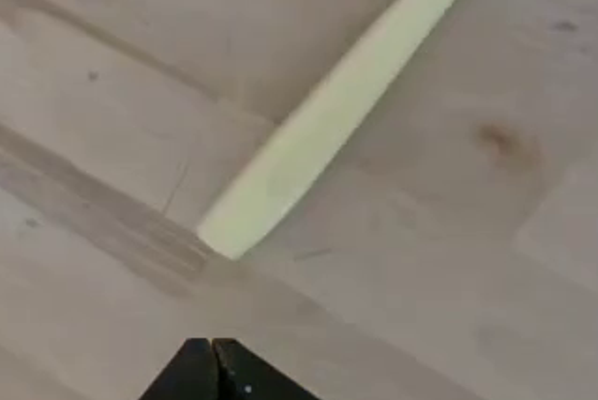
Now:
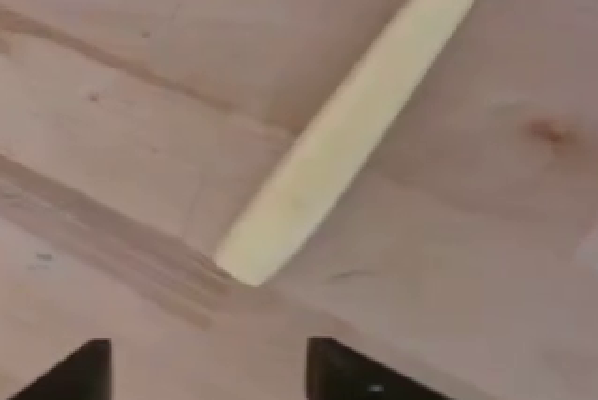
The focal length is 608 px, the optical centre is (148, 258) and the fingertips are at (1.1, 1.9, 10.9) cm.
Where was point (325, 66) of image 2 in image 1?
[306, 64]
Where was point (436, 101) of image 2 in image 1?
[402, 103]
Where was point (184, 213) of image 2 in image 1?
[170, 189]
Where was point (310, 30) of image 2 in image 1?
[295, 31]
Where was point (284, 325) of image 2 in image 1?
[254, 297]
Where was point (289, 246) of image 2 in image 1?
[265, 225]
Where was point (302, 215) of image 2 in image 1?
[278, 197]
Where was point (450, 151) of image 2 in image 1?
[412, 147]
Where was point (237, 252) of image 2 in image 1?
[217, 228]
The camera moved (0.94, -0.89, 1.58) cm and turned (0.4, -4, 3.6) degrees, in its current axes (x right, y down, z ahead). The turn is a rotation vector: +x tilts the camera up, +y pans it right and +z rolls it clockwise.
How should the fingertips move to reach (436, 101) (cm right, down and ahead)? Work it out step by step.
In image 1: (402, 103)
Lens distortion: small, but there's too little parallax to triangulate reliably
Depth ≈ 15.5 cm
Right of the camera = (x - centre x) * depth / focal length = (436 - 148) * 15.5 / 608 = 7.3 cm
Down from the camera = (y - centre y) * depth / focal length = (101 - 258) * 15.5 / 608 = -4.0 cm
From the fingertips = (right, down, depth) - fingertips = (7.3, -4.0, 15.5) - (1.1, 1.9, 10.9) = (6.2, -5.9, 4.6) cm
Between the fingers? no
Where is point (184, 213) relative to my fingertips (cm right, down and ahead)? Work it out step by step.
In image 1: (170, 189)
Lens distortion: small
Without the rotation = (170, 189) rotated by (-0.4, 4, -3.6) degrees = (208, 190)
Parallax in x = 208 - 184 = 24 px
Pixels from centre = 208 - 148 = 60 px
Depth = (focal length * move right - pixels from centre * move ahead) / parallax = (608 * 0.94 - 60 * 1.58) / 24 = (571.52 - 94.8) / 24 = 476.72 / 24 = 19.9 cm
Right of the camera = (x - centre x) * depth / focal length = (184 - 148) * 19.9 / 608 = 1.2 cm
Down from the camera = (y - centre y) * depth / focal length = (213 - 258) * 19.9 / 608 = -1.5 cm
From the fingertips = (right, down, depth) - fingertips = (1.2, -1.5, 19.9) - (1.1, 1.9, 10.9) = (0.1, -3.4, 9.0) cm
Between the fingers? no
